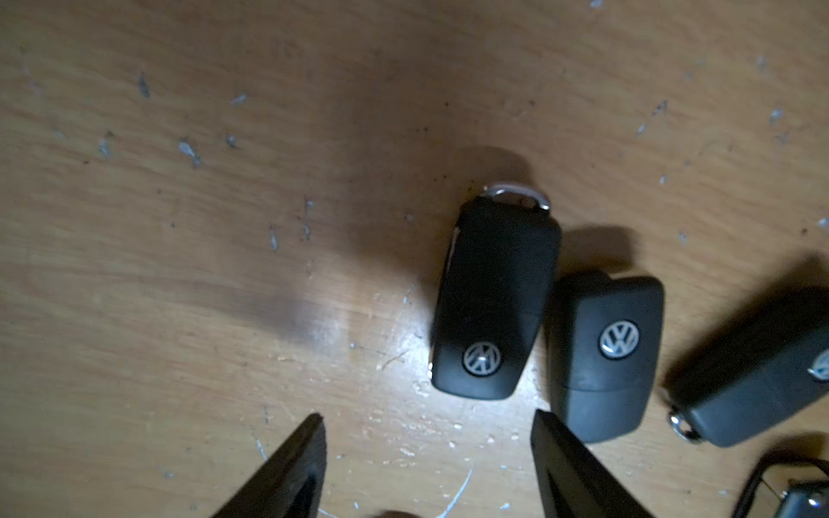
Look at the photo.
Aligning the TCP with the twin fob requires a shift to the right.
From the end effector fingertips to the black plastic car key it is 0.046 m.
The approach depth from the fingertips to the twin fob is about 0.011 m.
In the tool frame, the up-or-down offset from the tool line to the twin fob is 0.019 m up.
